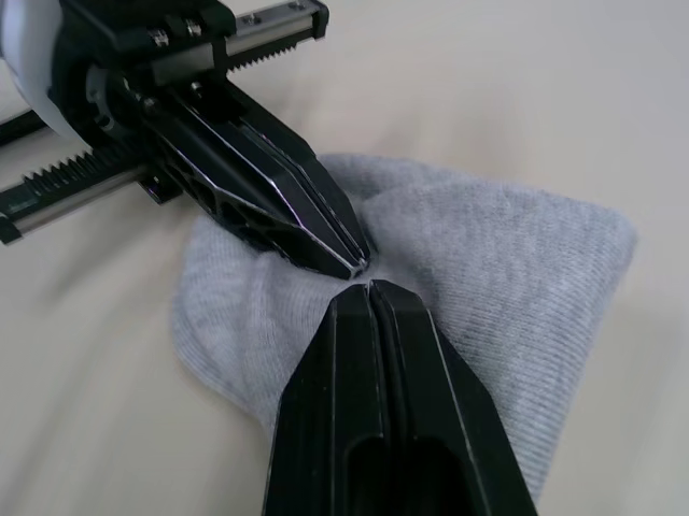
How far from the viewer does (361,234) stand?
0.116m

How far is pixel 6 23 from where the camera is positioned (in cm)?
11.7

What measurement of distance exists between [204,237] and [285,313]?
4.8cm

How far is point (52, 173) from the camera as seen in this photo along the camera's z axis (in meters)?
0.120

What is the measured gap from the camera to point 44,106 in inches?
5.20

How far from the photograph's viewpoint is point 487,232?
0.094 meters

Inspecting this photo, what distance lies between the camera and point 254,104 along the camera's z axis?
0.132 metres

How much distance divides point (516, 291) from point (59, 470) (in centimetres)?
12.5

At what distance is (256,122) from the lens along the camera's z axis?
0.128 m

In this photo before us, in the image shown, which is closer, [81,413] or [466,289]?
[466,289]

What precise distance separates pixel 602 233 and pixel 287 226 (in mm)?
72

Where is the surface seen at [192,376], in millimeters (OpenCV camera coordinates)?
(-41, 33, 112)

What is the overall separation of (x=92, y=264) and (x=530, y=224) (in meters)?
0.148

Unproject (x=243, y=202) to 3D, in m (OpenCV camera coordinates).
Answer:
(-0.028, -0.014, 0.114)

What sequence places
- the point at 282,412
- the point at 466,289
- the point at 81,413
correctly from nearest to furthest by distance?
the point at 282,412 < the point at 466,289 < the point at 81,413

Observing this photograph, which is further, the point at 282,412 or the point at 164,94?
the point at 164,94

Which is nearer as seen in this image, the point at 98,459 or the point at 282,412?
the point at 282,412

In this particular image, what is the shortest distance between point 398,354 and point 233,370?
2.17 inches

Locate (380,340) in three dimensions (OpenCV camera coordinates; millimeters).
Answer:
(5, 14, 69)

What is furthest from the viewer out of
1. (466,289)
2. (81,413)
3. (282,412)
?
(81,413)

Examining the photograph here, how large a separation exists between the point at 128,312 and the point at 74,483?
0.048 metres

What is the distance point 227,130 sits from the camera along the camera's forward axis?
0.400ft

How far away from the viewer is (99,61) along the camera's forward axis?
0.370 feet
